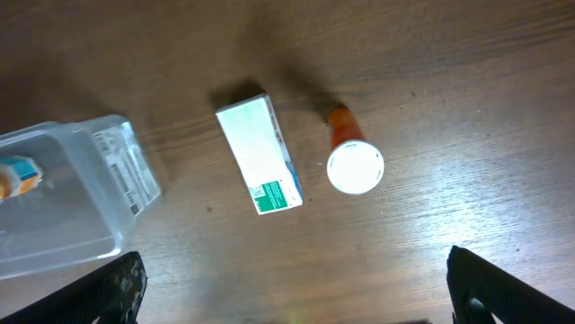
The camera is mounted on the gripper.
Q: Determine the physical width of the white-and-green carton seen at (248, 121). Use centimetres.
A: 5.2 cm
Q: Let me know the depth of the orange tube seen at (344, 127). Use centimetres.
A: 23.0 cm
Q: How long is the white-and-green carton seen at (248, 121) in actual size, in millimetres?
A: 122 mm
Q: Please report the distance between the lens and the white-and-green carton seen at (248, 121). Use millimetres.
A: 287 mm
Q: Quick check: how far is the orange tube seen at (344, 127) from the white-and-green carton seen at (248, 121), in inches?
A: 4.0 in
